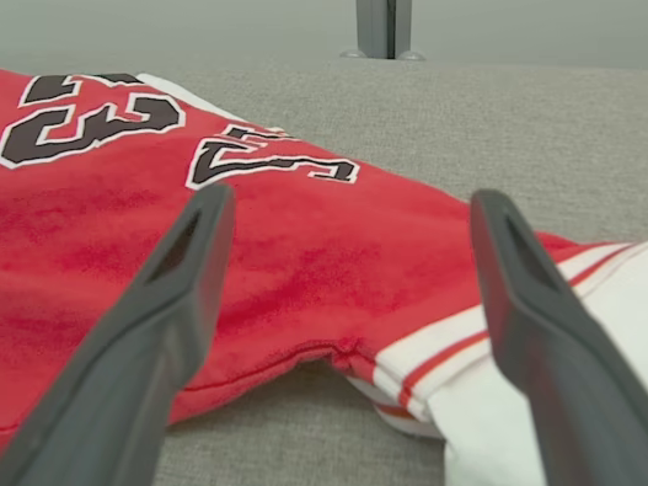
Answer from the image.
Question: Which is closer to the camera if you compare point column 501, row 163 and point column 263, row 391?
Answer: Point column 263, row 391

Question: Given point column 523, row 357 and point column 364, row 154, return the one farther from the camera.
Answer: Point column 364, row 154

Question: Estimate the true distance between point column 523, row 357 and point column 501, row 163. (Unit: centimetres)
Answer: Approximately 21.5 cm

Question: distance camera point column 369, row 431
(Unit: centimetres)
Answer: Approximately 18.4 cm

Question: Roughly how far is point column 261, row 305 from point column 636, row 16 in the actual scene? (Unit: centimetres)
Answer: Approximately 59.8 cm

Question: For my depth test, please say which of point column 636, row 16 and point column 261, row 305 is the farther object.
Answer: Point column 636, row 16

